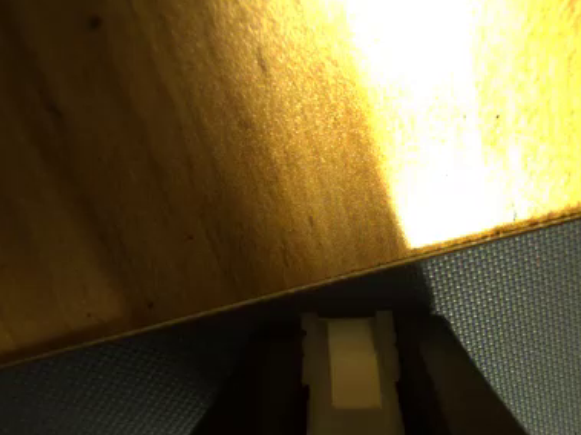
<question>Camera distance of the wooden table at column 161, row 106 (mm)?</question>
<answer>103mm</answer>
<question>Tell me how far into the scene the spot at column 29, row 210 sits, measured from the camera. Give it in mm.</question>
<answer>108mm</answer>
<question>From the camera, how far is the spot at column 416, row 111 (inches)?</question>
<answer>4.2in</answer>
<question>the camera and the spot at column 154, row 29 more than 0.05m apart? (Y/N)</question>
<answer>Y</answer>
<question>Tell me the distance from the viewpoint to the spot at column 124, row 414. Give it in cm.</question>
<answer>12.4cm</answer>
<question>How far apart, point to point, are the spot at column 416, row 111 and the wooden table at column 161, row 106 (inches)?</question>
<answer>1.1in</answer>
